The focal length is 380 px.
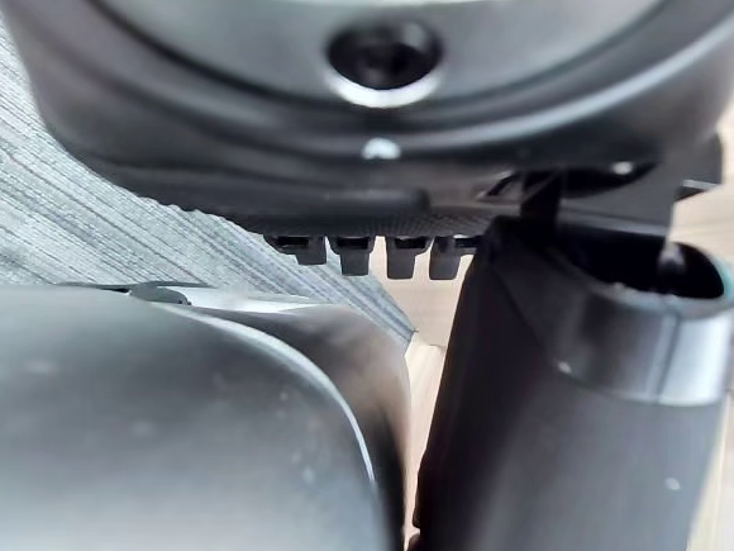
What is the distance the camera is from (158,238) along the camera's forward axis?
51.3 cm

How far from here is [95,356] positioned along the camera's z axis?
1.75 inches

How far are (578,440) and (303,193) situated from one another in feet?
0.171

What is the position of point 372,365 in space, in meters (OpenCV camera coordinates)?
(0.002, 0.028, 0.115)

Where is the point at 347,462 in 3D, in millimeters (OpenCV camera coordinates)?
(-3, 30, 60)

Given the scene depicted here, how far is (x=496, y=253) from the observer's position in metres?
0.054

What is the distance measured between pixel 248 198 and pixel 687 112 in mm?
66

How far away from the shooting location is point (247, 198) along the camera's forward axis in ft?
0.218

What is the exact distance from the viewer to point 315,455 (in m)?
0.055

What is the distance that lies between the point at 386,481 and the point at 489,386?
0.094 ft

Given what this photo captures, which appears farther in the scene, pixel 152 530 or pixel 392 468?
pixel 392 468

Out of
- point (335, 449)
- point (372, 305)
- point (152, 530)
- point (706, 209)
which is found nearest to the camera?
point (152, 530)

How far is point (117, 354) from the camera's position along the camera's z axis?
4.6cm

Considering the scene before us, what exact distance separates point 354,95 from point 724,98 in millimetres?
63

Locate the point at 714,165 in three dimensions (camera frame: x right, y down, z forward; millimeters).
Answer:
(50, -16, 53)

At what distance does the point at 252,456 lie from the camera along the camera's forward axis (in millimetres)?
49

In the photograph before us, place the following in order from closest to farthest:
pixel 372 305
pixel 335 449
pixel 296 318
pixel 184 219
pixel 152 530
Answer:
pixel 152 530
pixel 335 449
pixel 296 318
pixel 184 219
pixel 372 305

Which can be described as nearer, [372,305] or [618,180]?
[618,180]

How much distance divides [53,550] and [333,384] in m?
0.043

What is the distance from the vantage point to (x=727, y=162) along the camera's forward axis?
225mm

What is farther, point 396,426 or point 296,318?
point 296,318

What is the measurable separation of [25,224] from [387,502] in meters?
0.564

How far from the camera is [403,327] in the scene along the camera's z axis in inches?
29.02
